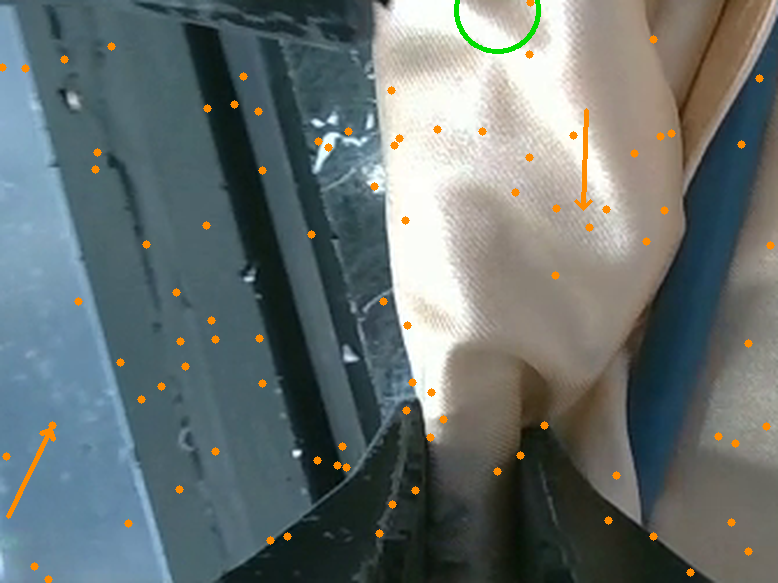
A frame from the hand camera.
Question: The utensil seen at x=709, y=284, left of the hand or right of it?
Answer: Right, that's it.

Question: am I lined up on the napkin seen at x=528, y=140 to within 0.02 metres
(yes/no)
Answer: no

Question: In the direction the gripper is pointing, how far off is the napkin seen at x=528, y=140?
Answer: 0.011 metres from the fingertips.

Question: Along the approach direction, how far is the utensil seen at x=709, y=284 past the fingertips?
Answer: 0.008 metres in the pointing direction.

